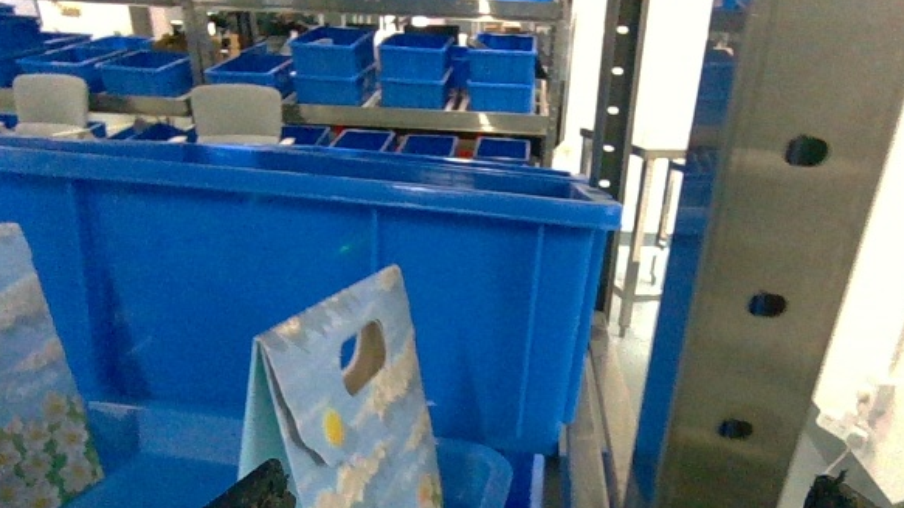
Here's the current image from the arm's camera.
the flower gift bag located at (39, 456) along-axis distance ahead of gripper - 17.8 cm
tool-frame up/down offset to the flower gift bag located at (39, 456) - Down: 15.0 cm
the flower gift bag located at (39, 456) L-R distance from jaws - Left: 25.5 cm
